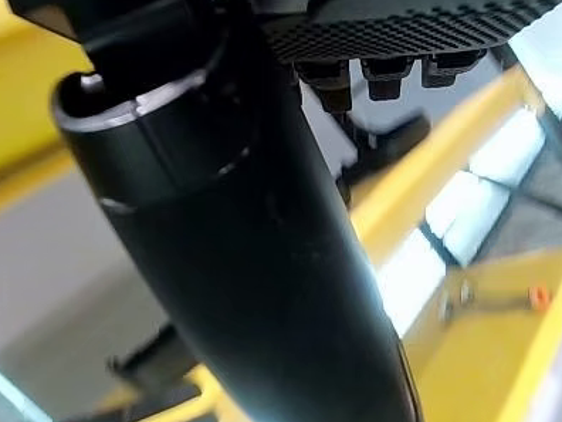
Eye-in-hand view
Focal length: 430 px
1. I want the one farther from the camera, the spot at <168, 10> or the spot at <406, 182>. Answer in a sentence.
The spot at <406, 182> is the farther one.
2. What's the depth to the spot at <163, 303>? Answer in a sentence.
It's about 7.4 cm away.
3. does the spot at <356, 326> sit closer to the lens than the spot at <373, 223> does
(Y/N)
Y
